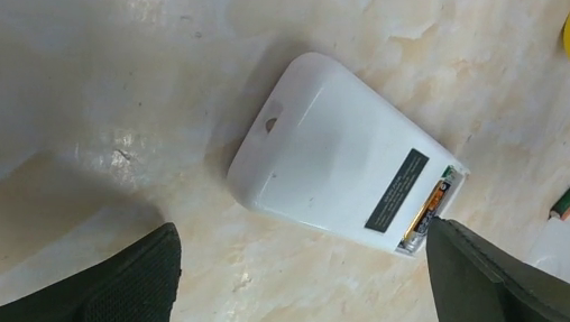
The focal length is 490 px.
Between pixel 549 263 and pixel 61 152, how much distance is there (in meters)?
0.176

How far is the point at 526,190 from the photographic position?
1.120 feet

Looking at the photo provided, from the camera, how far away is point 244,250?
0.595 feet

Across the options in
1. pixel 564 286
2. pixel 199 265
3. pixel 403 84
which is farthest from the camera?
pixel 403 84

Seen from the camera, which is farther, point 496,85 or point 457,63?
point 496,85

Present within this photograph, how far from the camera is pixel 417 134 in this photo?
0.187 meters

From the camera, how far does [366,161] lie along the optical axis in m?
0.173

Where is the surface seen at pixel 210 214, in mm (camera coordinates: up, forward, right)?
(-18, 163, -25)

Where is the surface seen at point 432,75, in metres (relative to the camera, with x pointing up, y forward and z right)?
(0.037, 0.206, 0.064)

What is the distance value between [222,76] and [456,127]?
14.1 cm

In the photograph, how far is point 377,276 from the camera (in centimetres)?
25.8

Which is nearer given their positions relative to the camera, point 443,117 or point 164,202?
point 164,202

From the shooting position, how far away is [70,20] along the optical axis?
111 millimetres

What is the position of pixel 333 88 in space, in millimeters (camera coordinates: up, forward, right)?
(22, 148, 15)

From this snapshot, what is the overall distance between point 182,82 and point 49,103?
3.4 cm

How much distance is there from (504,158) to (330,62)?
19.0cm

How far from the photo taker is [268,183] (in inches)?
5.78

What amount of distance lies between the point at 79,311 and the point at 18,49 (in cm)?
6.0

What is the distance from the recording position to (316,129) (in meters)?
0.151

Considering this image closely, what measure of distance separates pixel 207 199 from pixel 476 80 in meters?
0.146

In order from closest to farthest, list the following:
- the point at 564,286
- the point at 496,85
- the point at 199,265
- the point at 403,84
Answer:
the point at 564,286, the point at 199,265, the point at 403,84, the point at 496,85

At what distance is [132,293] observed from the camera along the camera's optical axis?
0.102m

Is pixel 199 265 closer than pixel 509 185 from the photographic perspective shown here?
Yes
